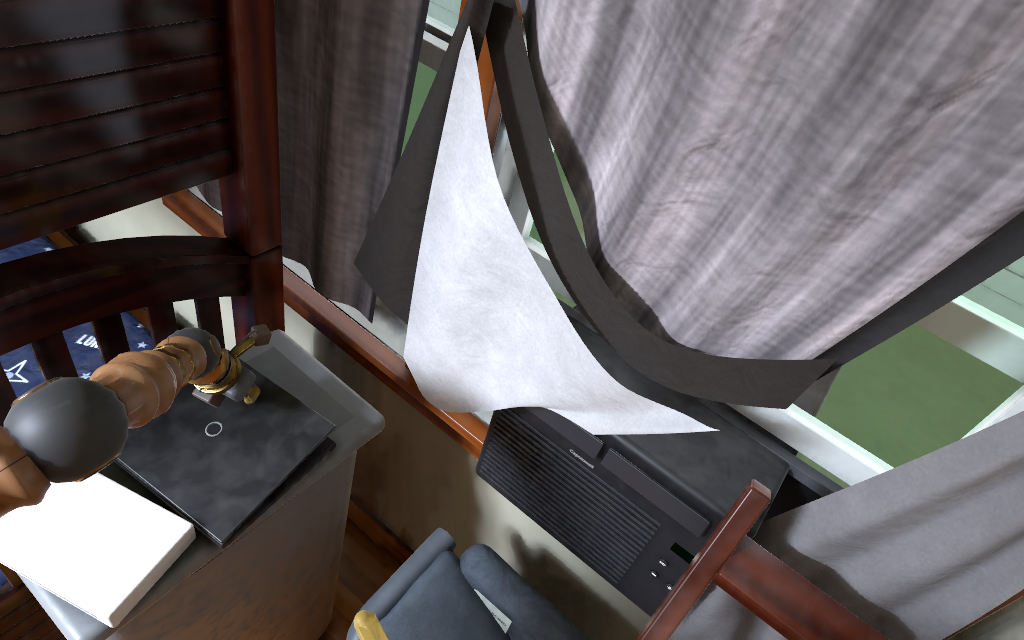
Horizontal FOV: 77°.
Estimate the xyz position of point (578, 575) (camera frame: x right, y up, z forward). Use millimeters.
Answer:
(141, -543, 1358)

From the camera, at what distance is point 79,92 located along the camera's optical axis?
815 millimetres

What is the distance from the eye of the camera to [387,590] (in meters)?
1.148

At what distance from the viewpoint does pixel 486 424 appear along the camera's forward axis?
131.3 centimetres

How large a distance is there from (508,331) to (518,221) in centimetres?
27.1

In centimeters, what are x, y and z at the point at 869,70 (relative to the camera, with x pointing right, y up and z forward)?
(31.8, 22.2, 57.0)

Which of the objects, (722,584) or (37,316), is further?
(37,316)

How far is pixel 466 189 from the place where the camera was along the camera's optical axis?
81.2 centimetres

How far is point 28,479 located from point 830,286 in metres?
0.777

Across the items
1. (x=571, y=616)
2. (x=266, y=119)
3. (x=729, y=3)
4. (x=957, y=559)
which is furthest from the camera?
(x=571, y=616)

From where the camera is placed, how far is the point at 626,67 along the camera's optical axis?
728 millimetres

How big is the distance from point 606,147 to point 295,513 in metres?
0.806

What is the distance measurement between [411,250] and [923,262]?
653 millimetres

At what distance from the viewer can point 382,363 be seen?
1368mm

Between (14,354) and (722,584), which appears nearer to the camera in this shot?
(722,584)

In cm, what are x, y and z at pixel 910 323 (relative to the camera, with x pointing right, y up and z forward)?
(40.9, -0.4, 65.7)

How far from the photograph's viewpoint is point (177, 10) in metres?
0.850

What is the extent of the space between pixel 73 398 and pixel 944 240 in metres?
0.787

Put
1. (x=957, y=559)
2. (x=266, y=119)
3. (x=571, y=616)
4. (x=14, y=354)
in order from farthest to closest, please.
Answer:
(x=14, y=354)
(x=571, y=616)
(x=266, y=119)
(x=957, y=559)

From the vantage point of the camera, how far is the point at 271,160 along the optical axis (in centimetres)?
108.5

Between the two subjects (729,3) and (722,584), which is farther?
(722,584)

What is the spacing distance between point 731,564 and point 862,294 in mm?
367

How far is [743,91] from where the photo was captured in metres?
0.647
